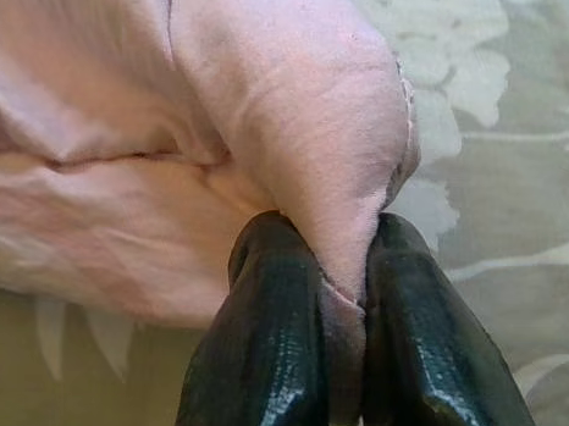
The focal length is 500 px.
Q1. The surface at (335, 195) is how far from the camera (millimeters)? No need to be exact.
A1. From the lens, the surface at (335, 195) is about 76 mm away.

Q2. From the camera's point of view, is the surface at (191, 183) or the surface at (315, 287) farther away?
A2. Of the surface at (315, 287) and the surface at (191, 183), the camera is farther from the surface at (191, 183).

Q3. how far away is the surface at (429, 192) from the camera in this shot
I need it in millimeters. No need to be exact.
A3. From the viewpoint of this photo, the surface at (429, 192) is 187 mm away.

Q4. the surface at (288, 6) vs the surface at (524, 120), which is further away
A4. In terms of distance to the camera, between the surface at (288, 6) and the surface at (524, 120) the larger belongs to the surface at (524, 120).

